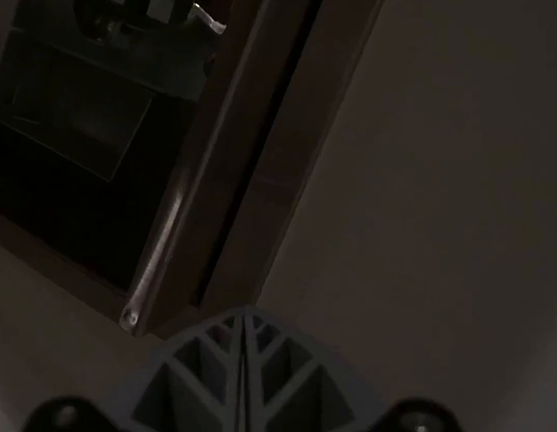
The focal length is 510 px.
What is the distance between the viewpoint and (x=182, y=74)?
19.6 centimetres

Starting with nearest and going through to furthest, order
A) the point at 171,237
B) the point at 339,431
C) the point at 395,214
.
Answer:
the point at 339,431 < the point at 171,237 < the point at 395,214

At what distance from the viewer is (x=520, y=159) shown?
0.201 metres

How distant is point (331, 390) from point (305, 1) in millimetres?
167

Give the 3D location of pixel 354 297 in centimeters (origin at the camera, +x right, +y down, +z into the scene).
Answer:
(3.4, 3.6, 22.6)

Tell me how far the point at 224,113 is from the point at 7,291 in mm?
197

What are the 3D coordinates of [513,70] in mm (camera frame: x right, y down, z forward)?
(96, -58, 198)

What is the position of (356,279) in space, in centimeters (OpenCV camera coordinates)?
(3.5, 2.8, 22.5)

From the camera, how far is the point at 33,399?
0.938 ft

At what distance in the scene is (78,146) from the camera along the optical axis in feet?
0.694

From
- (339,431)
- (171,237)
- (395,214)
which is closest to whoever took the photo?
(339,431)

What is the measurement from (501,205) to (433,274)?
0.132 ft

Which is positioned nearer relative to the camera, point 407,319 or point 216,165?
point 216,165

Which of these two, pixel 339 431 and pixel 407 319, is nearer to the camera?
pixel 339 431

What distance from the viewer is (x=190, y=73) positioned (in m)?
0.194

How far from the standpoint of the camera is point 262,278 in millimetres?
235

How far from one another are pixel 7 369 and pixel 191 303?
140 mm

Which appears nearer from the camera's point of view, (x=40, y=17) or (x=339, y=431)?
(x=339, y=431)

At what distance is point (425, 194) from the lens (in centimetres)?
21.3

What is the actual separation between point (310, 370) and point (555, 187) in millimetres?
153

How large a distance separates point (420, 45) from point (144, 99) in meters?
0.119

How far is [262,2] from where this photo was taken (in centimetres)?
16.8

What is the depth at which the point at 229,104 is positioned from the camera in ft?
0.576
